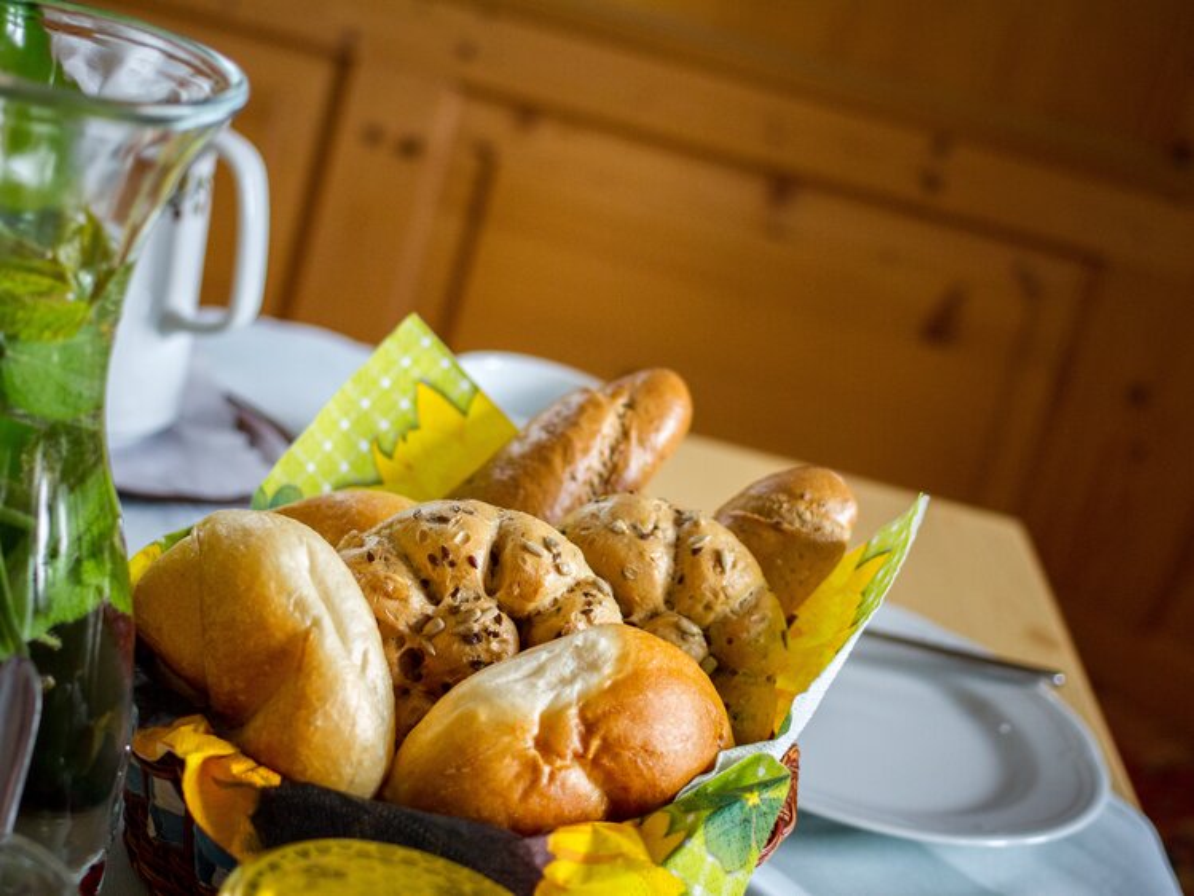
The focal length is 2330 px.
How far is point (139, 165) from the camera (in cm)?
61.5
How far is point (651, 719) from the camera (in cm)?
71.5
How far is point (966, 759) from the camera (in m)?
1.020
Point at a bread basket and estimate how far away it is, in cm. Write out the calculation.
Position in the image: (577, 853)
Edge pixels: (137, 573), (801, 726)
Span in pixels = √((801 − 137)² + (726 − 573)²) = 681 px
Real span ≈ 21.4 cm
Distance from the camera = focal length × real span / span in pixels = 2330 × 21.4 / 681 = 73.2 cm
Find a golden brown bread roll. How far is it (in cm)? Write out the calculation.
Position in the image: (566, 734)
Edge pixels: (388, 778), (716, 699)
Span in pixels = √((716 − 388)² + (778 − 699)²) = 337 px
Real span ≈ 10.3 cm
Distance from the camera = focal length × real span / span in pixels = 2330 × 10.3 / 337 = 71.2 cm
